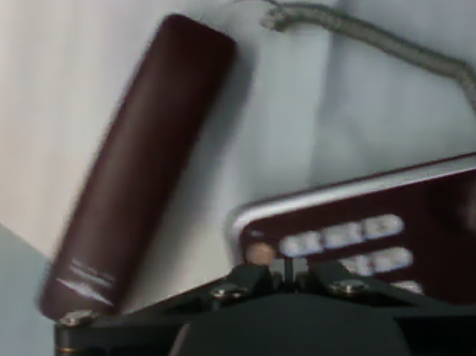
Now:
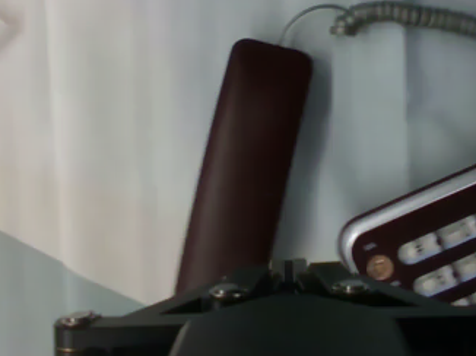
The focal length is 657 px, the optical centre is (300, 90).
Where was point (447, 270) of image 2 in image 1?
hidden
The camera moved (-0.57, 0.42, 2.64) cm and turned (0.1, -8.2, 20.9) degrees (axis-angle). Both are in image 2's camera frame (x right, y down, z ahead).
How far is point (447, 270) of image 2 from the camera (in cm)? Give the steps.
In image 1: hidden, so can't triangulate
Estimated depth: about 32.3 cm
